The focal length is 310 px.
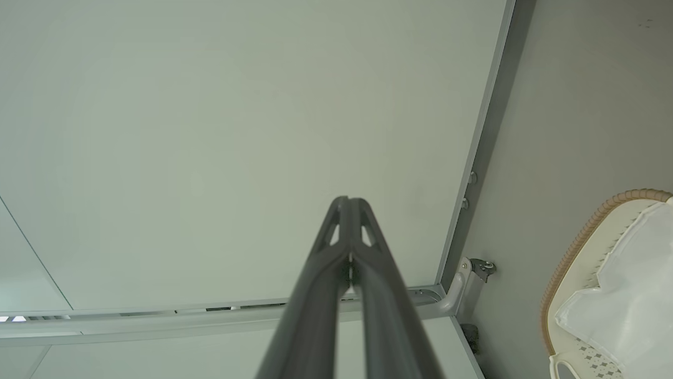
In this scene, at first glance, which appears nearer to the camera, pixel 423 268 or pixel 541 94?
pixel 541 94

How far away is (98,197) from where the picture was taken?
0.730 meters

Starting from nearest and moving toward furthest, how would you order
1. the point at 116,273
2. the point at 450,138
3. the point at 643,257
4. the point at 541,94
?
1. the point at 643,257
2. the point at 541,94
3. the point at 450,138
4. the point at 116,273

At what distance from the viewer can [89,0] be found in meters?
0.531

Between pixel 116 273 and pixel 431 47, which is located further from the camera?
pixel 116 273

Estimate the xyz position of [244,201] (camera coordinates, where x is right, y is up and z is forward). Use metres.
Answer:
(-0.232, -0.031, 0.782)

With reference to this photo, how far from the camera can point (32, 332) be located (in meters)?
0.784

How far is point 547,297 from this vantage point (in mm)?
439

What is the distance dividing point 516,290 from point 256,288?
2.325 feet

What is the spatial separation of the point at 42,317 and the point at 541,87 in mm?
1403

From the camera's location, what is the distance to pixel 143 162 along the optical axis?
0.696 m

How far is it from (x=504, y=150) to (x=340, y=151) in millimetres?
406

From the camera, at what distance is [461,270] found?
847 mm

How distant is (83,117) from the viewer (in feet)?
2.067

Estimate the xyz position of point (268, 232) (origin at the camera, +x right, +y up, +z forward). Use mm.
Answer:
(-184, -117, 841)

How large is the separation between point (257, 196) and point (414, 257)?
1.672 ft

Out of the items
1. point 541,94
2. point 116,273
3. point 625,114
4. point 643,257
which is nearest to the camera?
point 643,257

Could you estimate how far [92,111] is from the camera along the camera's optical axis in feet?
2.052

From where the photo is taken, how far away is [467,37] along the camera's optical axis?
0.623m

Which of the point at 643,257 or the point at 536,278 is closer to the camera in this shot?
the point at 643,257

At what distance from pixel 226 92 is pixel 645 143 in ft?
2.393

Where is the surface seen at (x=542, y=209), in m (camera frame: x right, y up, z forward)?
(0.433, -0.042, 0.634)

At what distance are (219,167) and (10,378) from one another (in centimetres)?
70.3
